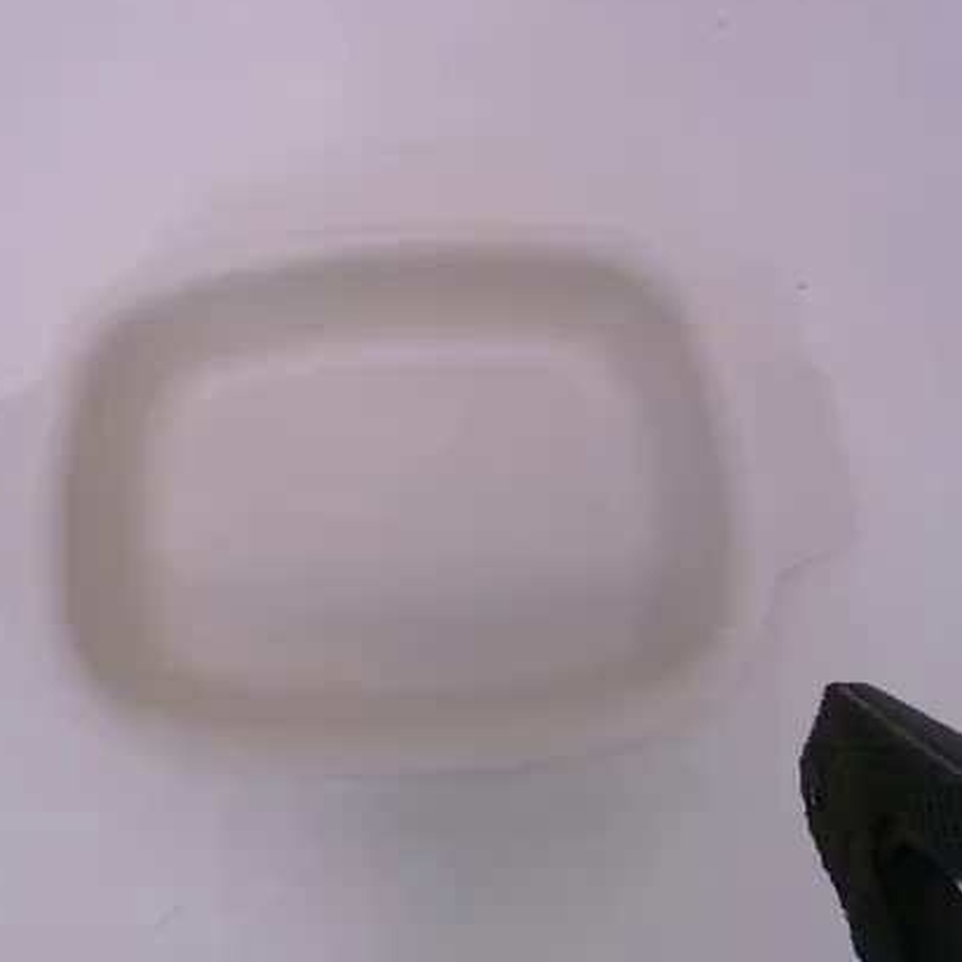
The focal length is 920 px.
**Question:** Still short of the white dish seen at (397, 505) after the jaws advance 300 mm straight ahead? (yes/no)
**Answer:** No.

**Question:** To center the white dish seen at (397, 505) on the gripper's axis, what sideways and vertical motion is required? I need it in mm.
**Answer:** Right: 9 mm, down: 75 mm.

